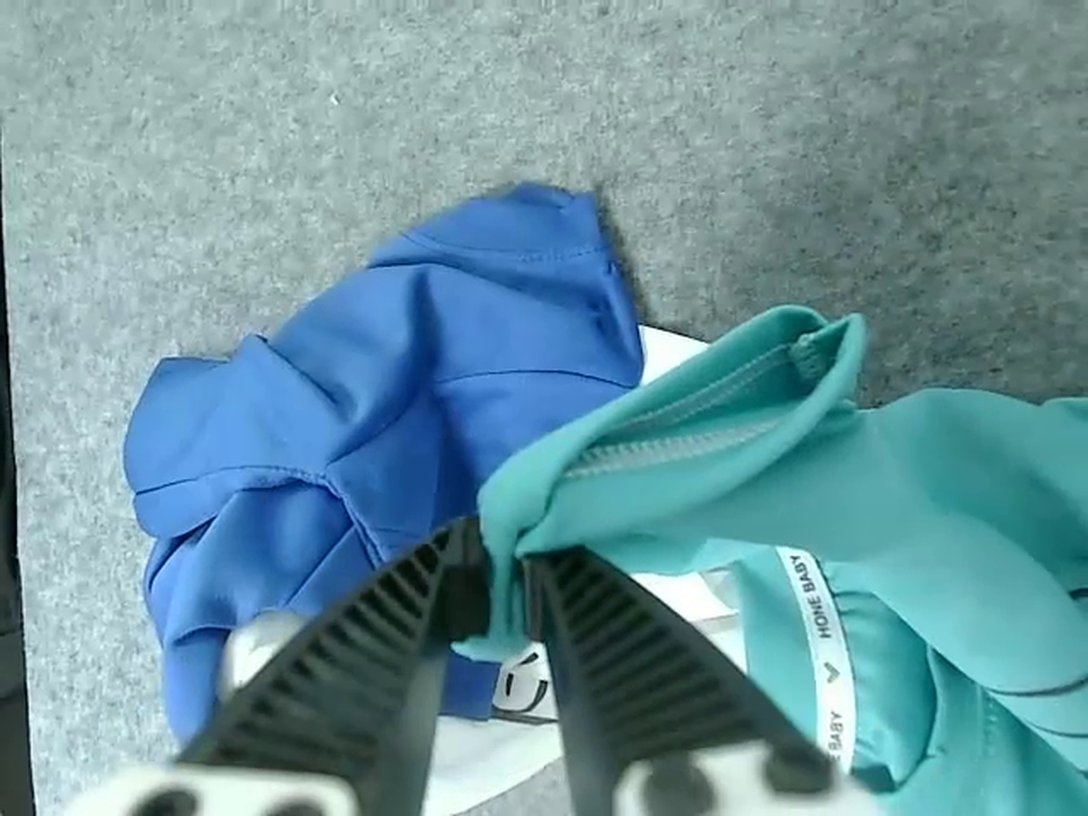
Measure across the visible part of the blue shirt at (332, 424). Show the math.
Physical span ≈ 20.4 cm
Edge pixels: (146, 571), (597, 217)
Span in pixels = sqrt((597 - 146)^2 + (571 - 217)^2) = 573 px
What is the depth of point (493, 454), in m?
0.271
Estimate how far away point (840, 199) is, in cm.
26.3
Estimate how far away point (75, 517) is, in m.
0.372
